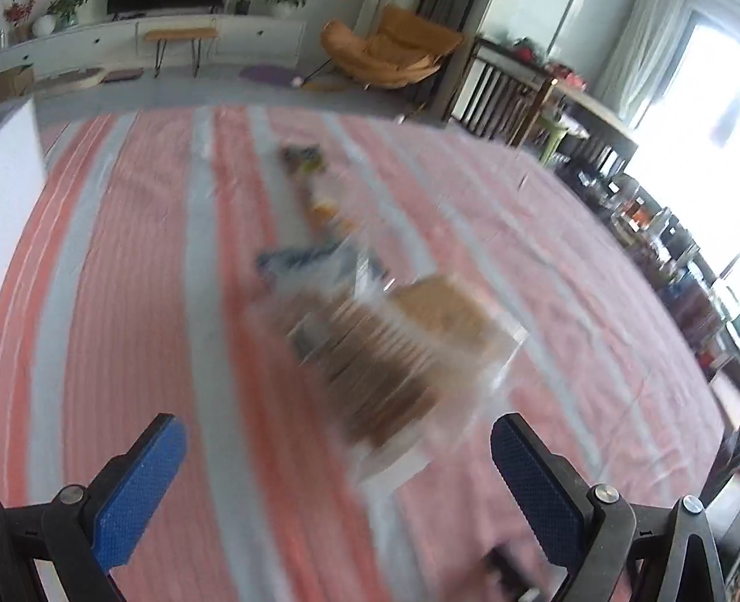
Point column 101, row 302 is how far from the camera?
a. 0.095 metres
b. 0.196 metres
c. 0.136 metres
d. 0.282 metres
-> b
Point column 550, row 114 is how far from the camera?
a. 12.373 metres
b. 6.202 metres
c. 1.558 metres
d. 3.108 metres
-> c
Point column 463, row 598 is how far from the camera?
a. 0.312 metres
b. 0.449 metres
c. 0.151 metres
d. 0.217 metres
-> c
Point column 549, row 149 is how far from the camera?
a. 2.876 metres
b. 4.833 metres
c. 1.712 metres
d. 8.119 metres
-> c
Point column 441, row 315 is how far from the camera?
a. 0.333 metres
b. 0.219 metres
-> b
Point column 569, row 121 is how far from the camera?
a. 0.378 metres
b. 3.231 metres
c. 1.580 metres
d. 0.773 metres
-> c
